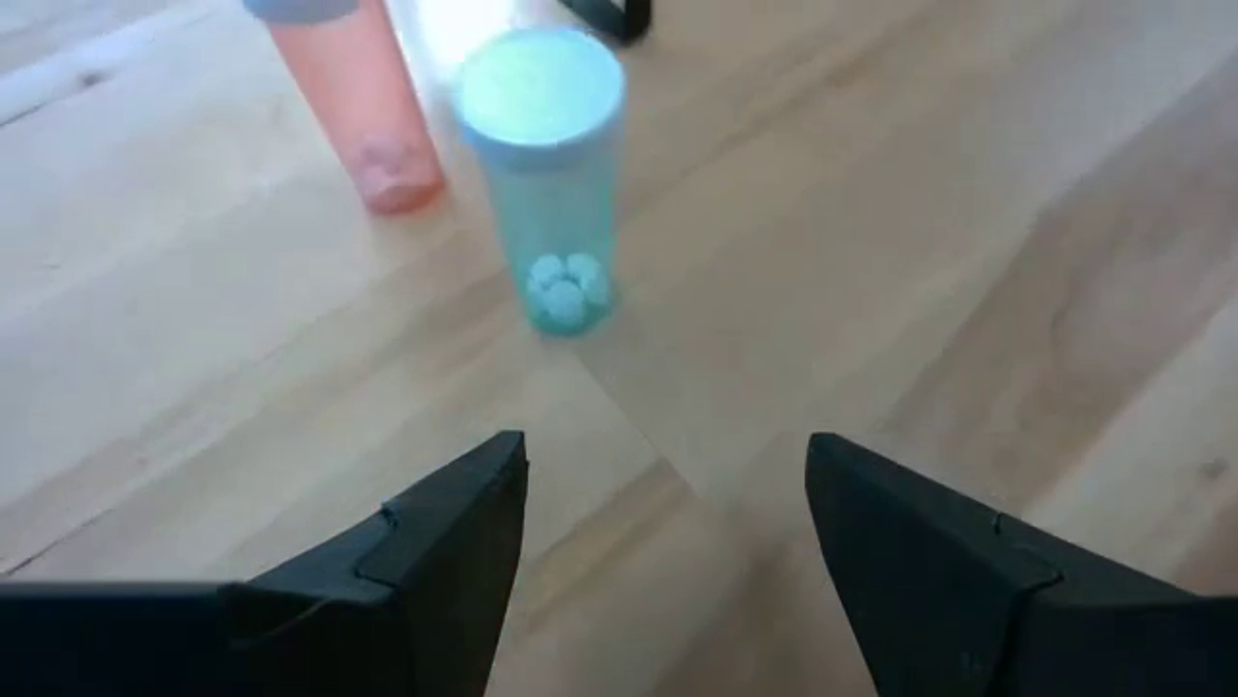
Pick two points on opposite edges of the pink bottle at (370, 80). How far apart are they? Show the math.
Actual size ~ 2.1 cm
Edge pixels: (316, 114), (402, 62)
Size in pixels = sqrt((402 - 316)**2 + (114 - 62)**2) = 100 px
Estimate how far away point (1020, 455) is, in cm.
13.2
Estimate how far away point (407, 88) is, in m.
0.136
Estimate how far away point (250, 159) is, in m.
0.164
